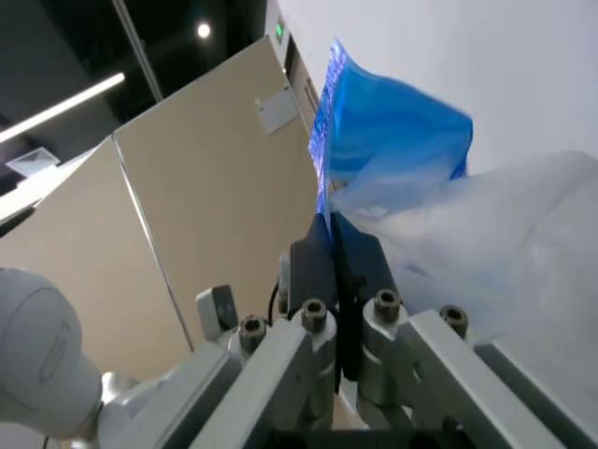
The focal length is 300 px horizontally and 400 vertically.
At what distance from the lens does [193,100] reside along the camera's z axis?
7.393ft

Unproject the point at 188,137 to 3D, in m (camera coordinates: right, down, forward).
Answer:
(-0.797, -0.493, 2.230)

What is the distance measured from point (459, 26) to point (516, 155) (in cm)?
18.0

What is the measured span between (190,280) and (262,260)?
1.718 feet

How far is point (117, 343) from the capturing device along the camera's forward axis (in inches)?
84.80

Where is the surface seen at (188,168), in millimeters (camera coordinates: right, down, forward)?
(-791, -315, 2215)

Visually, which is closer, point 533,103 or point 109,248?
point 533,103

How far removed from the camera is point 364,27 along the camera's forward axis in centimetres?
67.1

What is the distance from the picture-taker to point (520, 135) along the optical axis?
1.518ft

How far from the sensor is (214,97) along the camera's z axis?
2.268 metres

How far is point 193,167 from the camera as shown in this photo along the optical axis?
2219 millimetres

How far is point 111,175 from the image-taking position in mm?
2205

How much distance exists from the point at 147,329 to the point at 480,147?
7.391 feet

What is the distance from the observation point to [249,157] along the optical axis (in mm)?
2264

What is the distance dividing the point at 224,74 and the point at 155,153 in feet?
2.212

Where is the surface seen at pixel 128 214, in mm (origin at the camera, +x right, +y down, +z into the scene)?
(-1223, -64, 2197)

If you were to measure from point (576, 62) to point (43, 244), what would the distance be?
9.272 ft

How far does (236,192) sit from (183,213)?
1.309 ft

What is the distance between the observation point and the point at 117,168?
2208 mm

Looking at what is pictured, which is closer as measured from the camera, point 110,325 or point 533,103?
point 533,103

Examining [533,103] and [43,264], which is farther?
[43,264]
